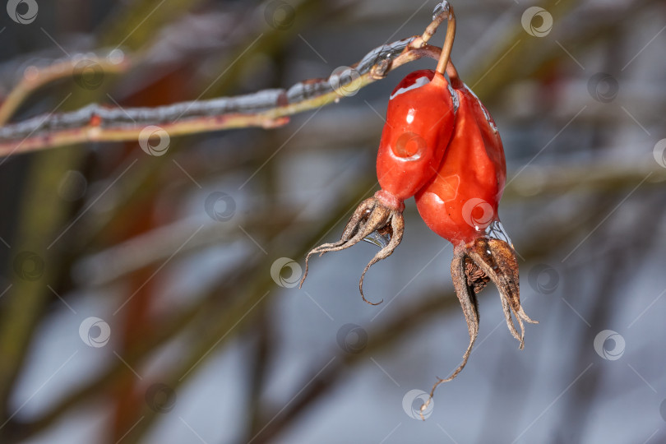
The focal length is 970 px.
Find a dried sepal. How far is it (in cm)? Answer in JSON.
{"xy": [475, 278], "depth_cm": 11.8}
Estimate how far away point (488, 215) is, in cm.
11.5
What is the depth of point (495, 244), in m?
0.115
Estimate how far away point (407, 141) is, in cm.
11.1
